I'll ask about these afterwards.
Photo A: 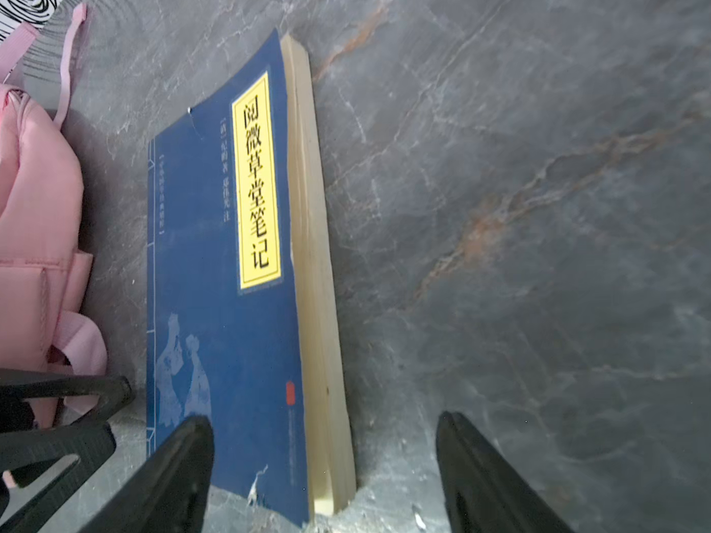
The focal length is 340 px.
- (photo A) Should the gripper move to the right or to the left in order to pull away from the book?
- Right.
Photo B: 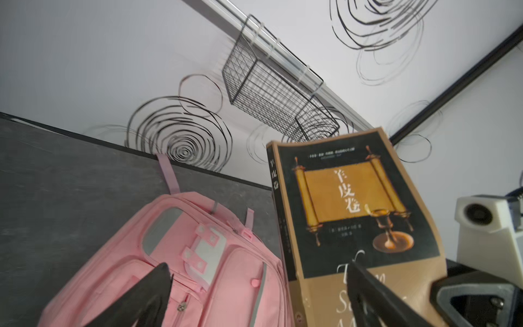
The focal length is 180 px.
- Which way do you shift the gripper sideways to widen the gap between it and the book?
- Left.
